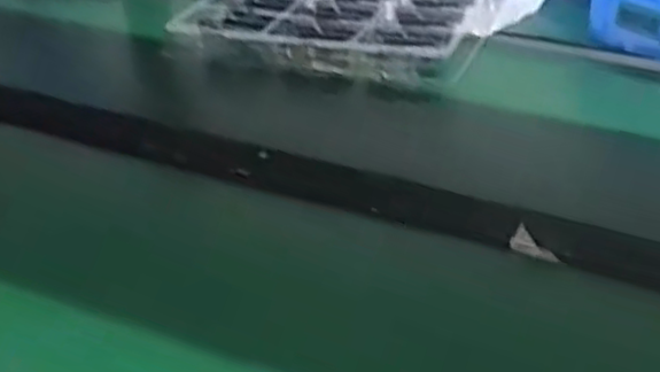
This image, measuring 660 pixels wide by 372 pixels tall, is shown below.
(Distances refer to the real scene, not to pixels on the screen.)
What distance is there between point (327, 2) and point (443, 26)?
0.151 metres

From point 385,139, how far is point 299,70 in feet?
0.391

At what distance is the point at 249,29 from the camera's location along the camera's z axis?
0.813m

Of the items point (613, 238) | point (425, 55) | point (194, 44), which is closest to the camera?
point (613, 238)

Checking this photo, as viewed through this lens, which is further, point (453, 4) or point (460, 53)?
point (453, 4)

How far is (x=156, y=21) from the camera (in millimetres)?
1054

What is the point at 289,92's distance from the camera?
83.1 cm

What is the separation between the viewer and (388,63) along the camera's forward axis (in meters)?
0.732

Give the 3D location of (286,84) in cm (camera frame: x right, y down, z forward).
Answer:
(-4.2, -10.3, 82.5)

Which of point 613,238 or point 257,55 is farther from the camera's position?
point 257,55

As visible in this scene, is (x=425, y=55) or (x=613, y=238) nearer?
(x=613, y=238)

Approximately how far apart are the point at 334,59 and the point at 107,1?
0.418 m

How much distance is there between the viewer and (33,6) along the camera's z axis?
1.054 meters

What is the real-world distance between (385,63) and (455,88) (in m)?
0.070

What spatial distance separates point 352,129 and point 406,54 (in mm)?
121

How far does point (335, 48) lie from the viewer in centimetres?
75.6

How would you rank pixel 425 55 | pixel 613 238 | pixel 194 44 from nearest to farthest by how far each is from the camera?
pixel 613 238 < pixel 425 55 < pixel 194 44

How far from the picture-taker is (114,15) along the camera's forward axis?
3.450ft

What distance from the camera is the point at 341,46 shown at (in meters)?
0.755

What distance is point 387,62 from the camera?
73.3cm

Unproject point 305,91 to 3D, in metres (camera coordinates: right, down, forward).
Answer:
(-0.022, -0.097, 0.827)

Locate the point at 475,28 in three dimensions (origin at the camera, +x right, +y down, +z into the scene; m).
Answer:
(0.151, -0.161, 0.805)

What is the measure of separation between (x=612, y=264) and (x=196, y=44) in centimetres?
45.2
